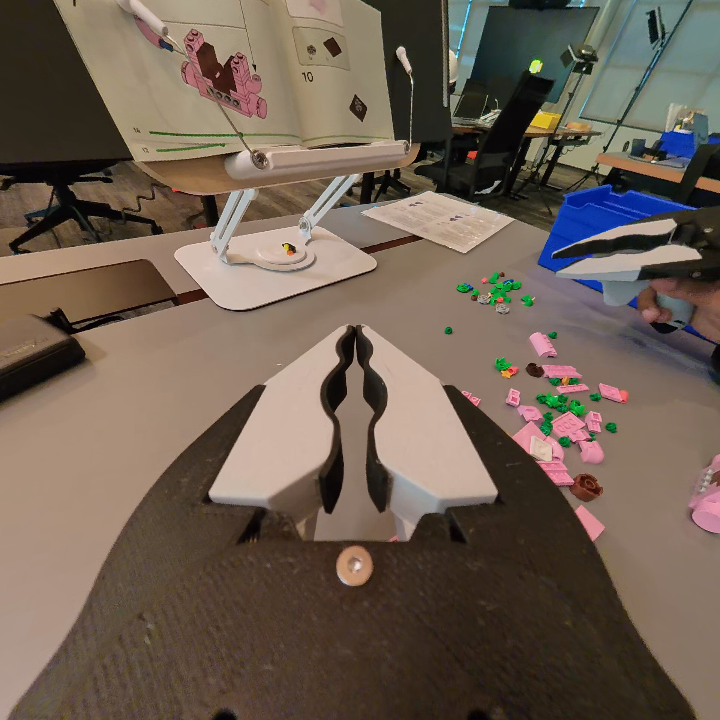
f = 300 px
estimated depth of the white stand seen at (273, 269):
0.369 m
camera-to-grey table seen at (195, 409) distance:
0.223 m
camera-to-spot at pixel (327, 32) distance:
0.240 m
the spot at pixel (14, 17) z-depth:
0.137 m
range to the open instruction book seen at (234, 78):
0.197 m
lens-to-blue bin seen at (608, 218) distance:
0.405 m
